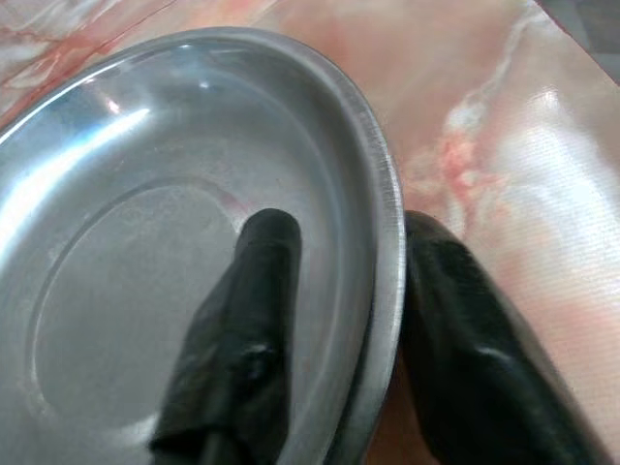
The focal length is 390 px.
Quick one: depth of pixel x=148, y=108 (centimetres)? Answer in a sentence.

Pixel x=148, y=108 is at a depth of 17.4 centimetres.

Estimate depth: pixel x=305, y=137. In centimetres, please. Answer in a sentence.

The range from the camera to pixel x=305, y=137 is 13.3 centimetres.

Estimate the real-world distance between pixel x=548, y=200 and pixel x=335, y=114. In centimetres, please. Answer in a sentence.

Going straight from pixel x=548, y=200 to pixel x=335, y=114 covers 6.2 centimetres.

Depth reading at pixel x=466, y=258 (centimetres)? Answer in a sentence.

The camera sees pixel x=466, y=258 at a depth of 8.1 centimetres.

